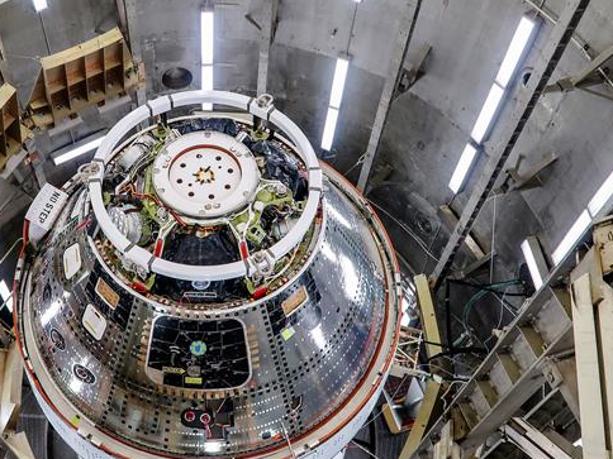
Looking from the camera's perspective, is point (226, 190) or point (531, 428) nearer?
point (531, 428)

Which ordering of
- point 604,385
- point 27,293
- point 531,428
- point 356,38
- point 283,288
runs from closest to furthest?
1. point 604,385
2. point 531,428
3. point 283,288
4. point 27,293
5. point 356,38

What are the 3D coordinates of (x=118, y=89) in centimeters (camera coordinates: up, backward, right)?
(224, -1174, -299)

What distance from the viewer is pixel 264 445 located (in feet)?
27.7

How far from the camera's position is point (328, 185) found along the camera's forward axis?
969cm

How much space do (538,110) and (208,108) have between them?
5442 mm

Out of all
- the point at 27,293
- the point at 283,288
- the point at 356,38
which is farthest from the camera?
the point at 356,38

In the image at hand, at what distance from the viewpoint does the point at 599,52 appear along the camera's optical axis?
8.75 m

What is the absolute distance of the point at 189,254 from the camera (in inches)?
319

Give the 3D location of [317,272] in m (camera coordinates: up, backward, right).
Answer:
(-0.47, -8.38, 0.11)

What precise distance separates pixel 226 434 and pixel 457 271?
19.0ft

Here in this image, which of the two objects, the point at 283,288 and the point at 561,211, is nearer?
the point at 283,288

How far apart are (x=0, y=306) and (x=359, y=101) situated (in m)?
7.12

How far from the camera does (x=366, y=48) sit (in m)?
11.9

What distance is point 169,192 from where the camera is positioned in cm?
825

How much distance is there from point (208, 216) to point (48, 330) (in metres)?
2.43

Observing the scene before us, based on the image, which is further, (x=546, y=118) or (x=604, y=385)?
(x=546, y=118)

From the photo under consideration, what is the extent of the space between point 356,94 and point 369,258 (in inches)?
154

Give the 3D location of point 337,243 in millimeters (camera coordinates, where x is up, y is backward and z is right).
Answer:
(-159, -8933, 349)

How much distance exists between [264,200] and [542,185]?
3.98 metres

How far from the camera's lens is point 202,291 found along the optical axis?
787 cm

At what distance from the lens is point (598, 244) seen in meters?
5.11

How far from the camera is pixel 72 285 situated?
27.5 ft
